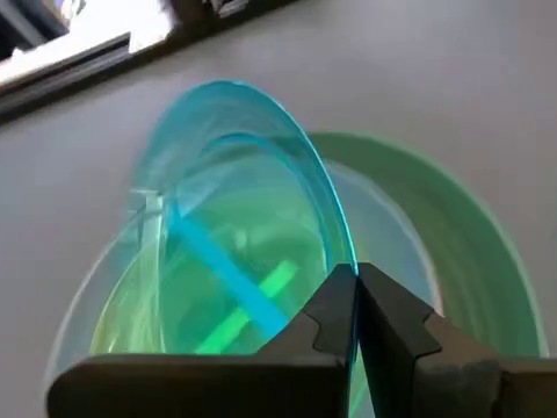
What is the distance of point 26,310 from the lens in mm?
314

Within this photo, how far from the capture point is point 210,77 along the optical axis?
411 mm

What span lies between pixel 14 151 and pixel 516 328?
51.8cm

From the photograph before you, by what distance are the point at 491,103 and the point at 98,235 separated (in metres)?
0.337

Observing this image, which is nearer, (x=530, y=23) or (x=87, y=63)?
(x=530, y=23)

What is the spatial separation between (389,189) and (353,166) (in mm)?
35

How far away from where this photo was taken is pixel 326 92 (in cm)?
33.8

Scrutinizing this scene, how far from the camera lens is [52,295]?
31.4cm

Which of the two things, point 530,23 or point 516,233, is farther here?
point 530,23

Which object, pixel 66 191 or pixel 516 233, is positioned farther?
pixel 66 191

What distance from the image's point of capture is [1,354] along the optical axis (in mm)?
298

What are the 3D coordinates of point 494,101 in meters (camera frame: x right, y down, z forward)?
(0.165, -0.082, 0.271)

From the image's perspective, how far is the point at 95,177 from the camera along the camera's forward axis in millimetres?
380

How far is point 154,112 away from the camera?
0.408m

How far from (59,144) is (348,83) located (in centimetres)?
32.0

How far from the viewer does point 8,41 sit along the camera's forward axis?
1.783m

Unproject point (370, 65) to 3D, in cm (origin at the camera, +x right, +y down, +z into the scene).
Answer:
(8.5, -13.2, 33.9)

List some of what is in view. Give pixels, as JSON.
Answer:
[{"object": "teal plate", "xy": [238, 187]}]
